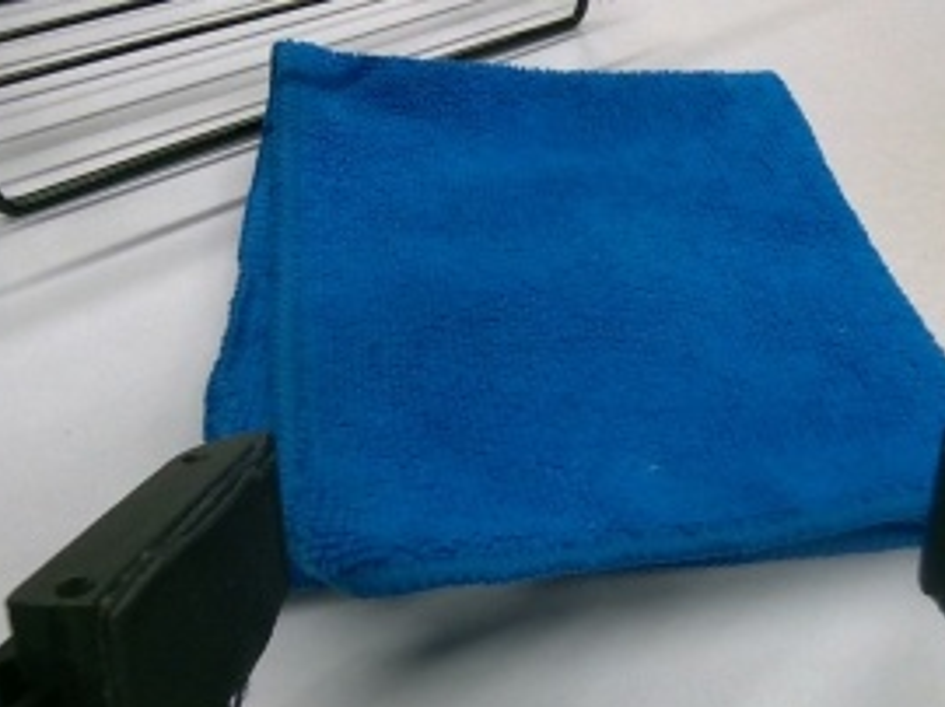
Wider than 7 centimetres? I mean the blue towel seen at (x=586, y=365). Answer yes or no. Yes
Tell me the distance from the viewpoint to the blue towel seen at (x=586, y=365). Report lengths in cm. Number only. 16.4
